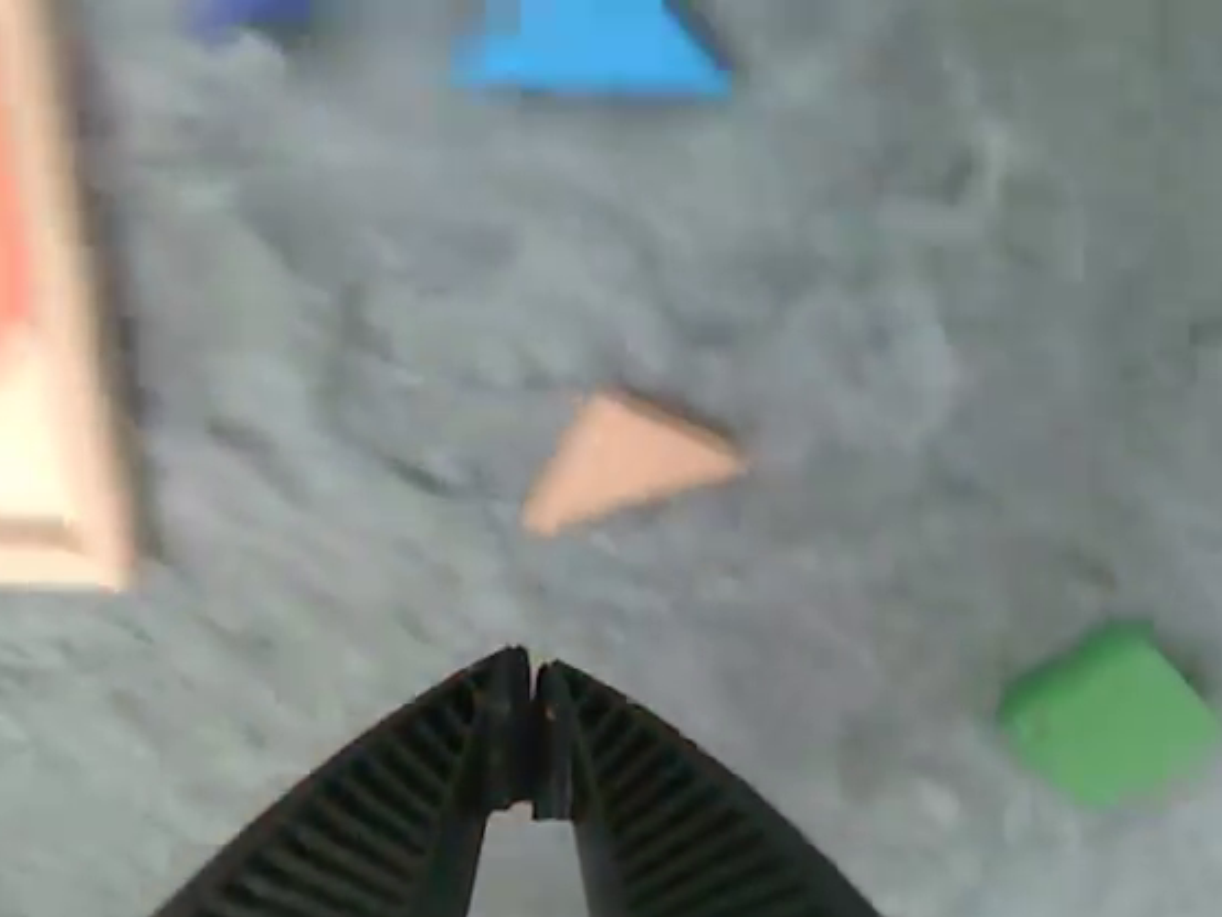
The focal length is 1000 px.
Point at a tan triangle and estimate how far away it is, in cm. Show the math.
Location: (625, 462)
Edge pixels: (603, 391), (637, 504)
Size in pixels = √((637 - 603)² + (504 - 391)²) = 118 px
Real size ≈ 2.4 cm
Depth = focal length · real size / size in pixels = 1000 · 2.4 / 118 = 20.3 cm
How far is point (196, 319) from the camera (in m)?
0.197
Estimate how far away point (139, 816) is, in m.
0.265
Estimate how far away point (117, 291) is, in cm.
19.5
